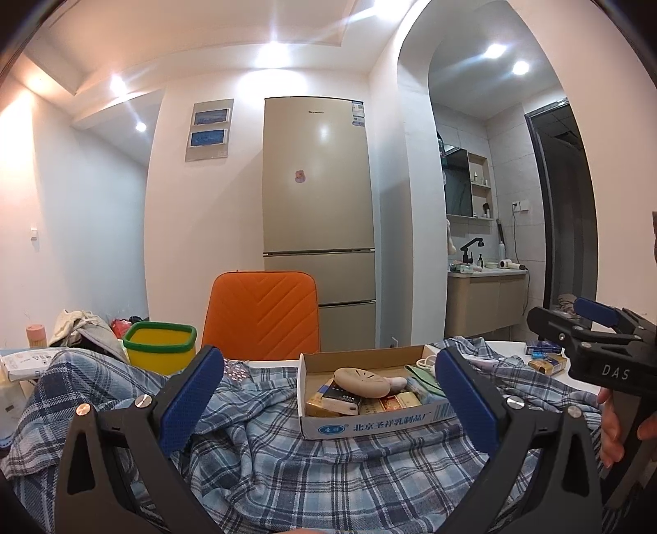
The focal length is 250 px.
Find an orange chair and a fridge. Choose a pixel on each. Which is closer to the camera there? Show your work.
Orange chair: at (263, 312), depth: about 71.7 cm
Fridge: at (318, 222), depth: about 114.6 cm
Compare the depths: 71.7 < 114.6
Closer: orange chair
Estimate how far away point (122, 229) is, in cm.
245.2
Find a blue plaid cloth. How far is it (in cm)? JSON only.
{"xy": [288, 464], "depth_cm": 20.6}
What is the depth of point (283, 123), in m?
1.07
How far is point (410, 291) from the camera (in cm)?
138.3
